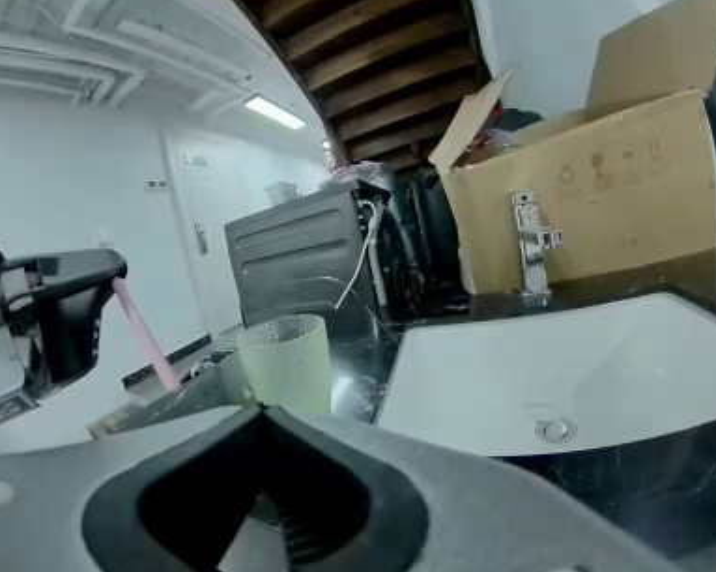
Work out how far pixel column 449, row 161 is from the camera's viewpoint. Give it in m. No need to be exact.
0.57 meters
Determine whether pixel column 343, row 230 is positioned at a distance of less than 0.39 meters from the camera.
No
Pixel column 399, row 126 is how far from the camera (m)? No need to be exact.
2.21 meters
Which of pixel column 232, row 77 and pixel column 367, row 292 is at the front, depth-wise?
Pixel column 367, row 292
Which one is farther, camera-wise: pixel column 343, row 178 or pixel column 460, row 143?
Pixel column 343, row 178
